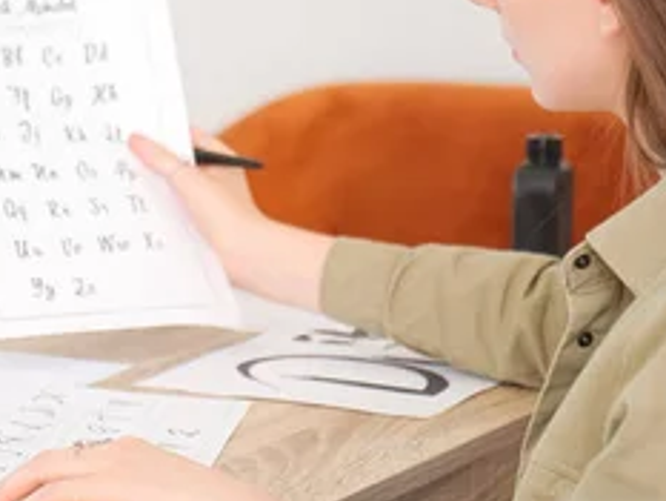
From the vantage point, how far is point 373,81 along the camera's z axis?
11.6 feet

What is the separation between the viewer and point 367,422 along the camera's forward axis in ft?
6.58

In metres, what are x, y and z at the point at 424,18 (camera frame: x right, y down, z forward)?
(0.13, -0.34, 3.54)

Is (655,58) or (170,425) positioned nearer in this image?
(655,58)

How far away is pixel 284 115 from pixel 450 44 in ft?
0.89

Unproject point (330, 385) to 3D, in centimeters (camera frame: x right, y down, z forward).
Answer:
(0, 12, 212)

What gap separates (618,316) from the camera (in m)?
1.67

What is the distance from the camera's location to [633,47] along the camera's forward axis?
4.91 ft

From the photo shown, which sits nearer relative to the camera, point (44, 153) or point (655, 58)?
point (655, 58)

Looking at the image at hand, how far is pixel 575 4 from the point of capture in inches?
60.9

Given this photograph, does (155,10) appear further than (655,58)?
Yes

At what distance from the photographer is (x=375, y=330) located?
220 centimetres

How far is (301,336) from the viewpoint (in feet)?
7.70

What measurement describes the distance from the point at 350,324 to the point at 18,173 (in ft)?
1.32

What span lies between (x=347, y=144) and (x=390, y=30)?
9.5 inches

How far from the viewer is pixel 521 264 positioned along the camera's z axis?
7.11 feet

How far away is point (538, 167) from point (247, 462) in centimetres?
90

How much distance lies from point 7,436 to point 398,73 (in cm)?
179

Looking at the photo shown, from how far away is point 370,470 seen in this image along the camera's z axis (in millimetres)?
1851

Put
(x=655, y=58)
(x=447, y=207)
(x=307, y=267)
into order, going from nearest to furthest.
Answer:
(x=655, y=58)
(x=307, y=267)
(x=447, y=207)

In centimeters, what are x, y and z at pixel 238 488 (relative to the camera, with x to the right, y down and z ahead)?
(-6, 16, 162)

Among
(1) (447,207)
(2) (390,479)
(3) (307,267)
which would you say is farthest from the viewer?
(1) (447,207)

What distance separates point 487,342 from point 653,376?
0.75m
